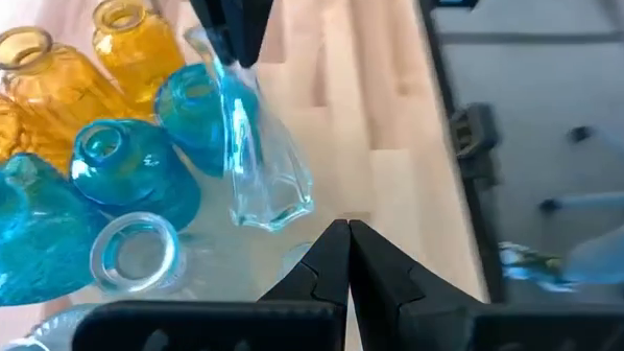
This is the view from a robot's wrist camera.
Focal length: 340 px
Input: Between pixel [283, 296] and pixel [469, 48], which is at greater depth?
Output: pixel [469, 48]
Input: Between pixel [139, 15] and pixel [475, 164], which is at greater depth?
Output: pixel [475, 164]
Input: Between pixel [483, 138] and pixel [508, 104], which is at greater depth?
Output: pixel [508, 104]
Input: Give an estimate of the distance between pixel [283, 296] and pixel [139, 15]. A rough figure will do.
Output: 26 cm
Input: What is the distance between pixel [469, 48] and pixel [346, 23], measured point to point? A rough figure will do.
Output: 145 cm
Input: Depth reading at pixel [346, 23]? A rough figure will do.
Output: 44 cm
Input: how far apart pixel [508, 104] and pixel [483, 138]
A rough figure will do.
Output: 142 cm
